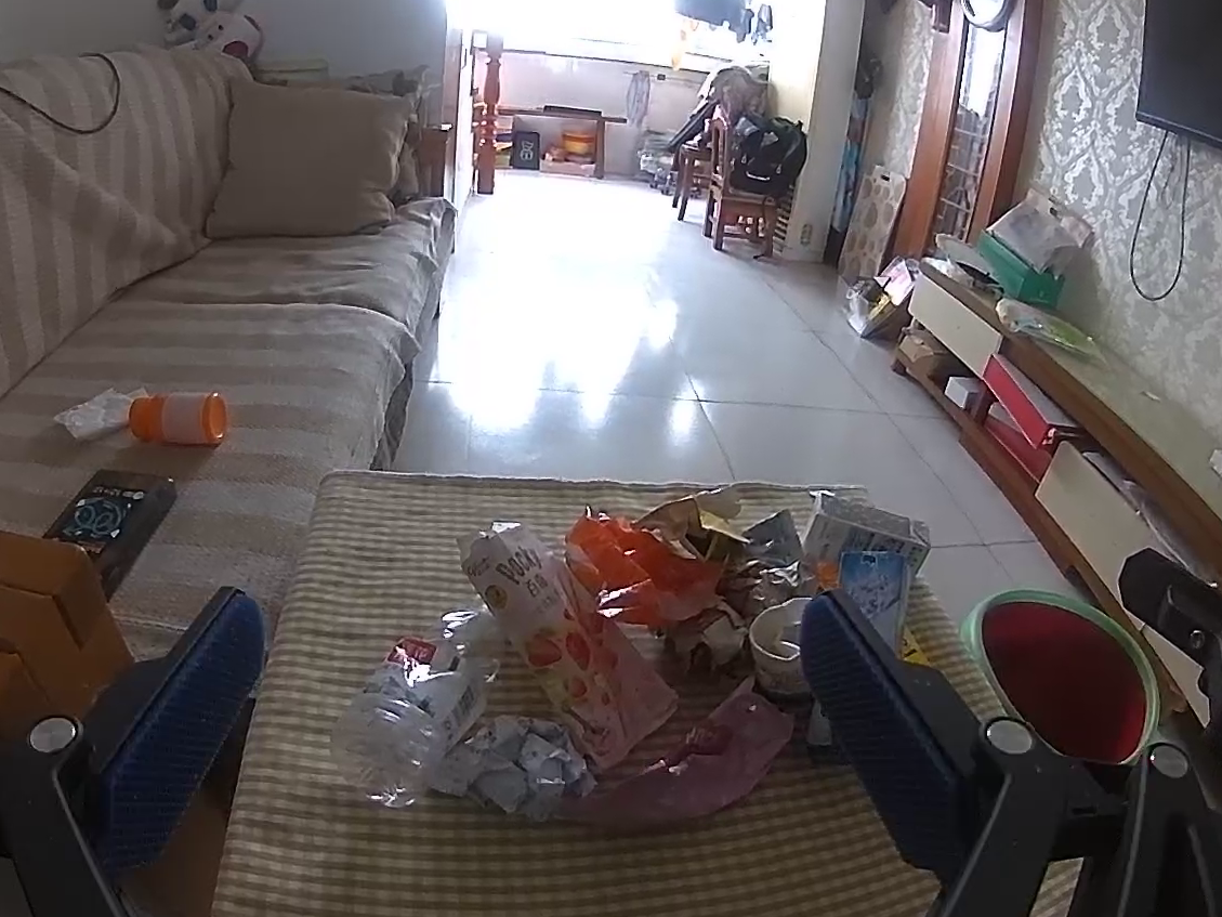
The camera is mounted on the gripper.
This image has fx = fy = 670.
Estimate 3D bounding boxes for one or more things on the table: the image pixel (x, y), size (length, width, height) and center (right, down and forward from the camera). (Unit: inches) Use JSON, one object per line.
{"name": "pink plastic wrapper", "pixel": [723, 758], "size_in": [5.4, 1.9, 1.4], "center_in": [1.9, 7.5, 14.1]}

